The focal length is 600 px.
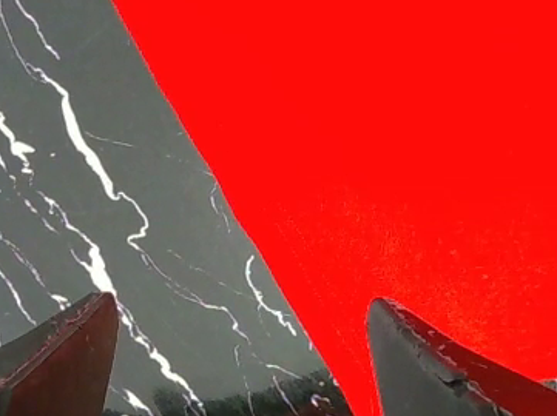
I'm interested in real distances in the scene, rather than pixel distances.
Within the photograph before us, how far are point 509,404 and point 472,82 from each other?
0.413 feet

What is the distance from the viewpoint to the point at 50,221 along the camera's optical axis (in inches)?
11.25

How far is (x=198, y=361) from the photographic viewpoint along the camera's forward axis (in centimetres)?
28.8

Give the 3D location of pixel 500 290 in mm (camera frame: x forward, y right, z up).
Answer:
(212, 77, -29)

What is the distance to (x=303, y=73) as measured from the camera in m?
0.205

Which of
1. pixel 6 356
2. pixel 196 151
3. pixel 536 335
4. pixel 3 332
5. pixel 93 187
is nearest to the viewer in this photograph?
pixel 6 356

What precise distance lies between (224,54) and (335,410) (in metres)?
0.161

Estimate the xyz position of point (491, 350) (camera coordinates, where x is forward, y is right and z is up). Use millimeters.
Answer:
(223, 78, -53)

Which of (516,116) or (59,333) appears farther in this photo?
(516,116)

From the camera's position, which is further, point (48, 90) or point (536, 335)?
point (48, 90)

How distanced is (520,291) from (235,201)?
0.359 feet

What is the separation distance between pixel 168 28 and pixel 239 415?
185mm

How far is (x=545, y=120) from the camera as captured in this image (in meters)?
0.184

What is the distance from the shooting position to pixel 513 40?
17.8 cm

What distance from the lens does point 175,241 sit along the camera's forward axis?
261mm

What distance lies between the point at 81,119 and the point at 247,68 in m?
0.083

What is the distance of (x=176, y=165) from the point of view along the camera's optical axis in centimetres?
24.3

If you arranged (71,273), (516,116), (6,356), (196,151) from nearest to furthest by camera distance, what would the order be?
(6,356) → (516,116) → (196,151) → (71,273)

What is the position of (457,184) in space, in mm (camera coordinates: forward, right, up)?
(202, 59, 8)

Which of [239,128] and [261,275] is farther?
[261,275]

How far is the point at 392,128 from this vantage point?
0.202 m

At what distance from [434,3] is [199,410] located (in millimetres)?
222

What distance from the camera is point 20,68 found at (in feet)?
0.828
